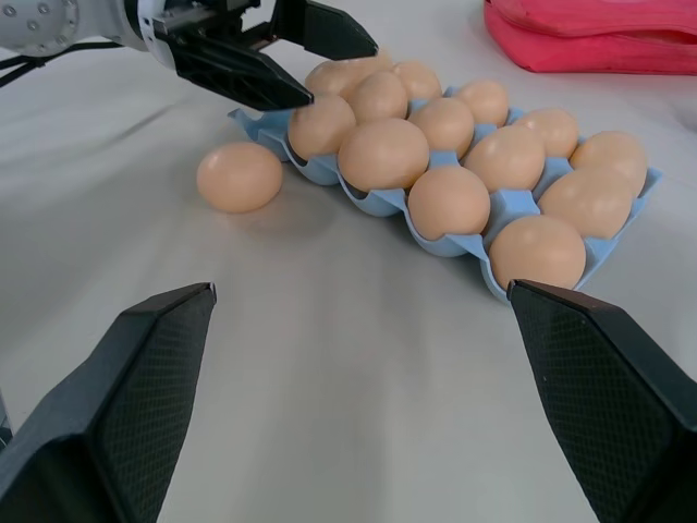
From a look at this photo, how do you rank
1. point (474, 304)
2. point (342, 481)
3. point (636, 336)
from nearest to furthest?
point (636, 336), point (342, 481), point (474, 304)

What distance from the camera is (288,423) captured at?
0.172 m

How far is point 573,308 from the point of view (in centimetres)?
7.7

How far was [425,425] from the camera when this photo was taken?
17.2 centimetres

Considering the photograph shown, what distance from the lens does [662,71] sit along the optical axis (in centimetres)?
45.3

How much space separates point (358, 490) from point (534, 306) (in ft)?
0.336

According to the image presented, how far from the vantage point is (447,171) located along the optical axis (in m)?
0.221

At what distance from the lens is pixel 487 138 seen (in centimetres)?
25.6

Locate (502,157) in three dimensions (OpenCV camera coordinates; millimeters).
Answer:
(91, -59, 246)

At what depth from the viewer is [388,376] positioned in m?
0.187

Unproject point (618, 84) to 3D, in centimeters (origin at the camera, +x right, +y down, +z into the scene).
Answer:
(26.8, -17.2, 41.4)

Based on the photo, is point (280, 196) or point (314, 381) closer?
point (314, 381)

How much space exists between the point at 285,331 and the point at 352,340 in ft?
0.104

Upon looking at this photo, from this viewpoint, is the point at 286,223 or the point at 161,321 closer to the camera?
the point at 161,321

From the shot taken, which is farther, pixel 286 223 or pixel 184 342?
pixel 286 223

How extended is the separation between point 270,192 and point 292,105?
0.054m

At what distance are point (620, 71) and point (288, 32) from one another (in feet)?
1.213

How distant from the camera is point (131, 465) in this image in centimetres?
6.2

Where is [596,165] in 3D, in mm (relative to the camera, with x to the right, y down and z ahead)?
(145, -55, 244)

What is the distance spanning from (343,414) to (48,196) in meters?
0.235

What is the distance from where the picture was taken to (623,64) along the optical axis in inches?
17.46

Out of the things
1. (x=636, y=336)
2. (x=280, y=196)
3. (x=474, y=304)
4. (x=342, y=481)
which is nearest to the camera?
(x=636, y=336)

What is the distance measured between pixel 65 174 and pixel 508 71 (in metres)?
0.417
